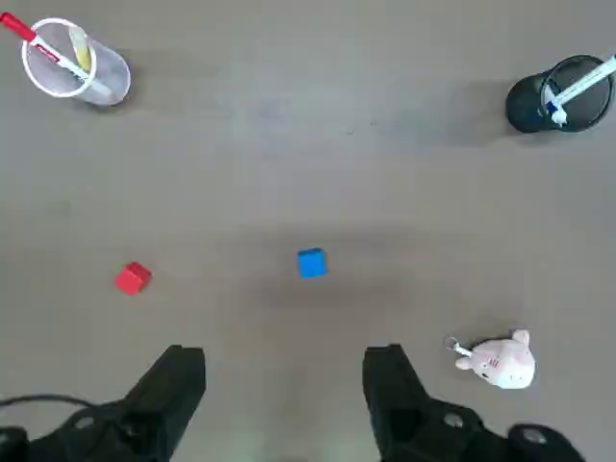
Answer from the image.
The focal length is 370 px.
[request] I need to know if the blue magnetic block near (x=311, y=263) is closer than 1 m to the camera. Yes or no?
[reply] Yes.
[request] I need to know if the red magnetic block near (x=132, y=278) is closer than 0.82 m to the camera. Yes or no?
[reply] Yes.
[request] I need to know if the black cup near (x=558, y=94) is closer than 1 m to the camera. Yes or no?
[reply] Yes.
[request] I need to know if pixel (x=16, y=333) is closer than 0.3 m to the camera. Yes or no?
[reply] No.
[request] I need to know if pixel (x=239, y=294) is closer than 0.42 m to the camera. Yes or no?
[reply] No.
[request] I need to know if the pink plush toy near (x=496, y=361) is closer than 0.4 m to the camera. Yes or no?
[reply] No.
